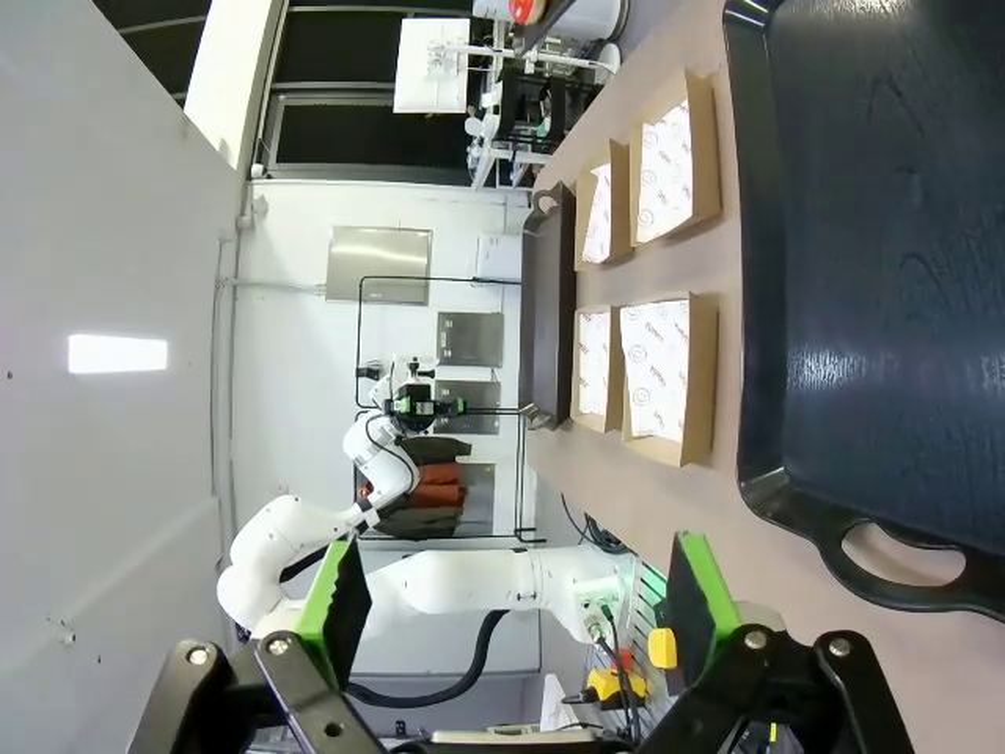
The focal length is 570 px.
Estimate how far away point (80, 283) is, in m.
2.04
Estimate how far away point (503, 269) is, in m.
4.52
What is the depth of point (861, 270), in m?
0.28
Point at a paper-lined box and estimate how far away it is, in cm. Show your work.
Pixel: (599, 362)
Opposite edges: (595, 429), (601, 307)
Apparent size = sqrt((601 - 595)^2 + (429 - 307)^2) = 122 px
Real size ≈ 15.1 cm
Depth = focal length * real size / apparent size = 570 * 15.1 / 122 = 70.5 cm
